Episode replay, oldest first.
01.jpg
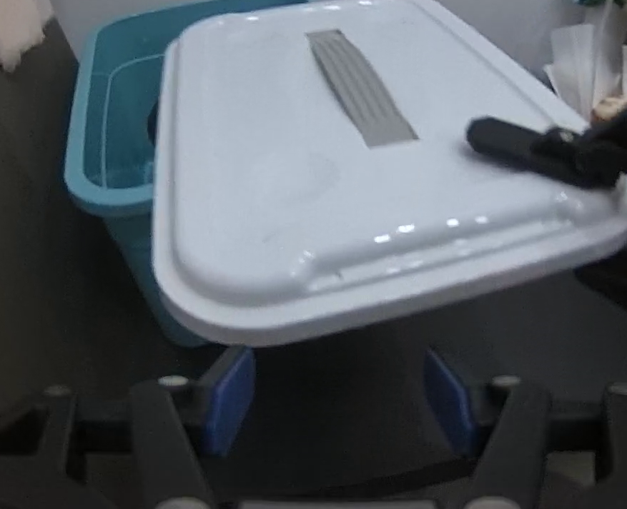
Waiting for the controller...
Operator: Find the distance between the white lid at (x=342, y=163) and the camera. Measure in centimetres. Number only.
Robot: 20.6
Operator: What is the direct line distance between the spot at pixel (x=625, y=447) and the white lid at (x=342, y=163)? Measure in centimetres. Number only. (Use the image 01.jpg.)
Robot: 15.6
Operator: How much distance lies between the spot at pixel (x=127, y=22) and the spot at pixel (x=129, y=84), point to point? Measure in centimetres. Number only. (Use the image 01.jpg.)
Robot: 5.7
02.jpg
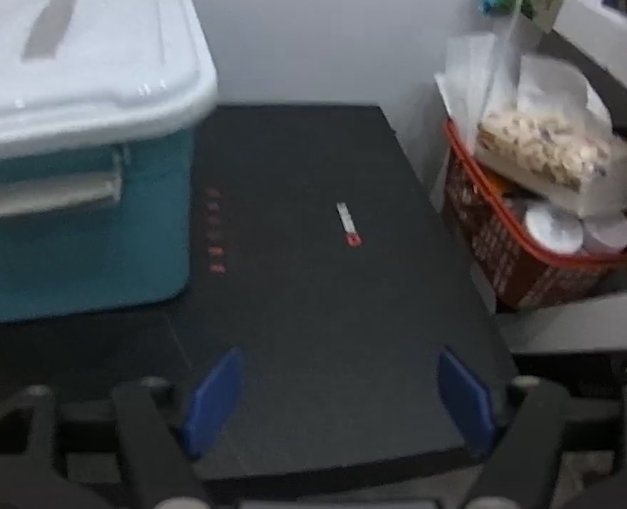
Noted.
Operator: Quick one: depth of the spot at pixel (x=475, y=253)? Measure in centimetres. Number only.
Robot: 47.5
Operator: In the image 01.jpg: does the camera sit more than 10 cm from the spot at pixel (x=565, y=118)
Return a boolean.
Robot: True
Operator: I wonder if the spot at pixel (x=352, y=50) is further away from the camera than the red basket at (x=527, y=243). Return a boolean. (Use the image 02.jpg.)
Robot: True
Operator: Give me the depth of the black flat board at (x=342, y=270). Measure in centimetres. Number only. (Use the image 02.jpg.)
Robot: 39.4
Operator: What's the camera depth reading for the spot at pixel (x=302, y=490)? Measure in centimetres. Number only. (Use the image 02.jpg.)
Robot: 29.0
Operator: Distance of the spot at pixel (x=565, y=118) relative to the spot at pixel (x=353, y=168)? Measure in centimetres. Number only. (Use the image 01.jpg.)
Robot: 10.3
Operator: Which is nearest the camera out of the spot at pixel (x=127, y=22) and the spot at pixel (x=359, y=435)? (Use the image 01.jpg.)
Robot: spot at pixel (x=359, y=435)
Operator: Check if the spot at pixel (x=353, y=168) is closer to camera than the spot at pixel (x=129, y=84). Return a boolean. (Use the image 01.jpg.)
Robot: True
